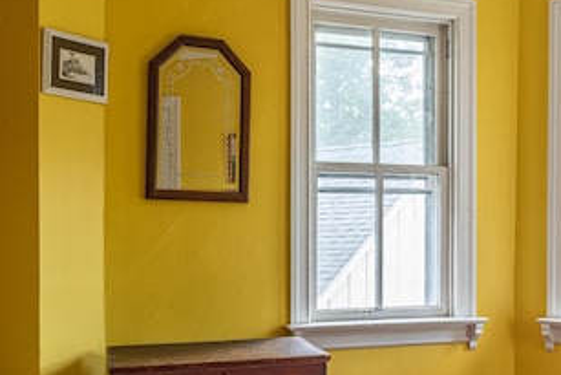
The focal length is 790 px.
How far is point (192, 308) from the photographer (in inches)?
139

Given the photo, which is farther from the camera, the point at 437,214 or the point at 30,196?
the point at 437,214

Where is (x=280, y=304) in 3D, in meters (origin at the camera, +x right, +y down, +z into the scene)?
(0.00, 0.54, 3.67)

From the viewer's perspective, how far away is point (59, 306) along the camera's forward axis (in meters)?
3.24

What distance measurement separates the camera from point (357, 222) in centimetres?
383

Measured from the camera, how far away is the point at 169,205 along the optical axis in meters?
3.51

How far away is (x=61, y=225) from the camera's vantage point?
3239 millimetres

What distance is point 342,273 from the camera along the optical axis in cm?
380

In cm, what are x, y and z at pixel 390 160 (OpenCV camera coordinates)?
(55, -14, 388)

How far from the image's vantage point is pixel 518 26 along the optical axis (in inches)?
157

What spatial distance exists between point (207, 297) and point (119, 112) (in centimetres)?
89

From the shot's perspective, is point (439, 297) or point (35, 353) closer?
point (35, 353)

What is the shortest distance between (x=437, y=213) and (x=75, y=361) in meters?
1.84

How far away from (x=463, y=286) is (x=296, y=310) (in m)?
0.88

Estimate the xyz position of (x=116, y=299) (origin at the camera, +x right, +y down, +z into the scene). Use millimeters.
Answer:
(-697, 476, 3447)

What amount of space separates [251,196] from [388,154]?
0.74m

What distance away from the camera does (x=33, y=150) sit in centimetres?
318

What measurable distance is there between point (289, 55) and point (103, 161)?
0.98 m

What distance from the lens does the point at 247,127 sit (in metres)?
3.60

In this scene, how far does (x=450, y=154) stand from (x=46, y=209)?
194 cm
